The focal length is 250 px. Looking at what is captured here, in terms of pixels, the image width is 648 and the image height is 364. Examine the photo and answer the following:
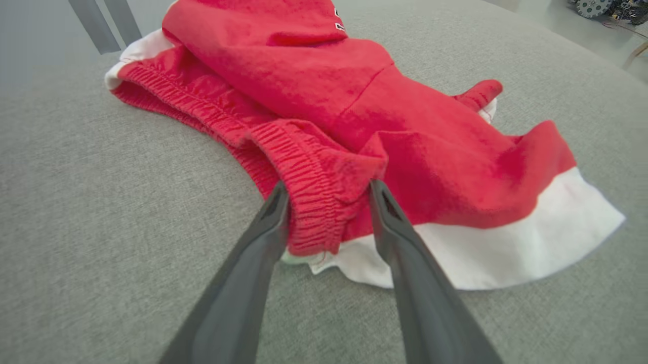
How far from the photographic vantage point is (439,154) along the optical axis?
0.109 metres

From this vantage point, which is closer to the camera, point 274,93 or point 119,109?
point 274,93

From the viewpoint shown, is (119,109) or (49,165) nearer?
(49,165)

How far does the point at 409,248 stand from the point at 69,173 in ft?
0.608

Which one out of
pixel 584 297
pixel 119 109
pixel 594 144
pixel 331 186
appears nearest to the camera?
pixel 331 186

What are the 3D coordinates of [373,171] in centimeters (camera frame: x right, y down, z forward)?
(2.1, -0.1, 10.4)

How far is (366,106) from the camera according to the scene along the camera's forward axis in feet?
0.403

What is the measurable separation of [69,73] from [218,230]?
0.216 meters

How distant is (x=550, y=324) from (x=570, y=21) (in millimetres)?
2571

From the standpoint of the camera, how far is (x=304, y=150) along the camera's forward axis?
0.108 m

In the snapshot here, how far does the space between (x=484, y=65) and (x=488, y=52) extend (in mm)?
38

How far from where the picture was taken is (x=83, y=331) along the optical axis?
0.306 feet

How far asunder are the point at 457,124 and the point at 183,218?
0.150 m

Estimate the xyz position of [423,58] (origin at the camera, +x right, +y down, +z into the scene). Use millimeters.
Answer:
(102, -116, 248)

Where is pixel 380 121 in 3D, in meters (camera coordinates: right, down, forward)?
(0.028, -0.026, 0.121)

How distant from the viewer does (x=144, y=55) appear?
17.0cm

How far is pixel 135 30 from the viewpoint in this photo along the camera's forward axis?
1.477ft

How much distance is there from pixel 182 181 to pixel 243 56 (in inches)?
3.07

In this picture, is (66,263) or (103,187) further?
(103,187)

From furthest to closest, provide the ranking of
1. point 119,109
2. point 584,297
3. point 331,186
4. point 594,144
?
point 594,144, point 119,109, point 584,297, point 331,186

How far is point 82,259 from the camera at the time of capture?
0.359 ft

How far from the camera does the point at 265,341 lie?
9.9cm

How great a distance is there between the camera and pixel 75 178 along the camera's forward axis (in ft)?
0.439
